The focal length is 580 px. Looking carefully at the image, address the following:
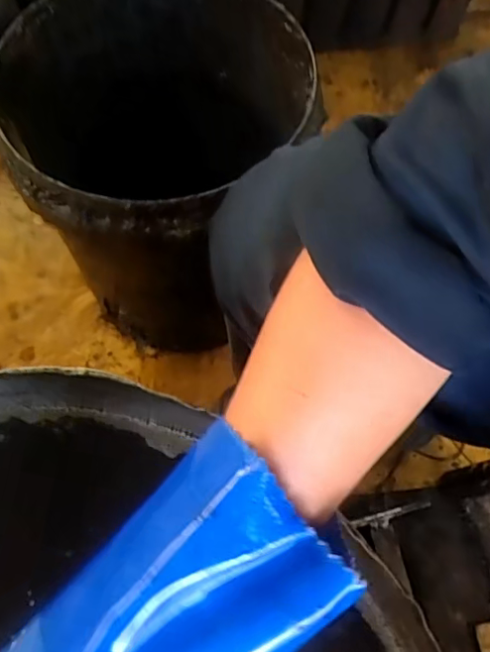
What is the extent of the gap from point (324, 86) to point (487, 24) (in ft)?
1.016

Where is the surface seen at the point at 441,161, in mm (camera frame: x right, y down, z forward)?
(70, -59, 203)

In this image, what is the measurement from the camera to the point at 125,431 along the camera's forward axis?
0.442 m

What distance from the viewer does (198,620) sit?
223 millimetres

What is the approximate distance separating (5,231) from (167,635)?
0.773 m

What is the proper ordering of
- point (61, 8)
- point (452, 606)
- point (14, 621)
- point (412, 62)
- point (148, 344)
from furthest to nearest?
point (412, 62), point (148, 344), point (452, 606), point (61, 8), point (14, 621)

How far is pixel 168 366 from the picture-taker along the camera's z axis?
0.771 meters

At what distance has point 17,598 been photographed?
399mm

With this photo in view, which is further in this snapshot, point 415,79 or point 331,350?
point 415,79

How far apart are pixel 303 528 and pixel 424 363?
0.081 metres

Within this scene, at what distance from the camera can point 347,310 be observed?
22.3cm

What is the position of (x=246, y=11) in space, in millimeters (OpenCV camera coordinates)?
(2, -328, 592)

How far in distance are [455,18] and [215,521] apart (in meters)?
1.048

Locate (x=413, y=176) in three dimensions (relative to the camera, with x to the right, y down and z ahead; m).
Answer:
(0.062, -0.055, 0.209)

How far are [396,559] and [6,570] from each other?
44.1cm

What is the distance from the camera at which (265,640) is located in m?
0.226

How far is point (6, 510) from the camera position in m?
0.420

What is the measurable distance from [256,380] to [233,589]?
0.081 m

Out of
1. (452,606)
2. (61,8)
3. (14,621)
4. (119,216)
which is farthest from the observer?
(452,606)

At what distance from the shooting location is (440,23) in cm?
98.5

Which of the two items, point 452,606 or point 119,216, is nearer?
point 119,216

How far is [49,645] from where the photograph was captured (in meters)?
0.239
